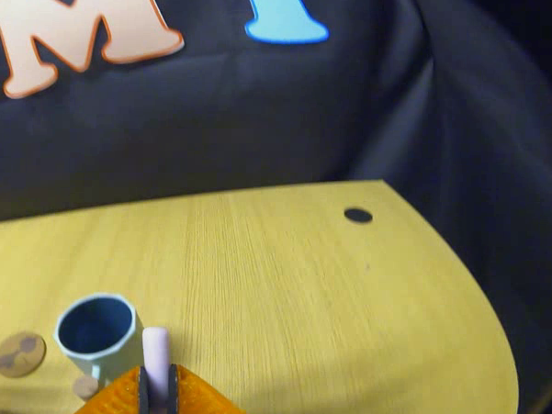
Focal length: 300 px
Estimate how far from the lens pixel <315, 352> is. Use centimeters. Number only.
27.4
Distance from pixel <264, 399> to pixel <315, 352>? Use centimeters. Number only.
7.6
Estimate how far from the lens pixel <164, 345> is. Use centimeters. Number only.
11.1
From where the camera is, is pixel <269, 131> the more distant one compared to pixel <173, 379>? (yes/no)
yes
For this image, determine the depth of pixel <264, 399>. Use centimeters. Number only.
22.2
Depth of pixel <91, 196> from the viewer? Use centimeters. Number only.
54.0
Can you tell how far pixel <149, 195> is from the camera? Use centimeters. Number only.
58.0
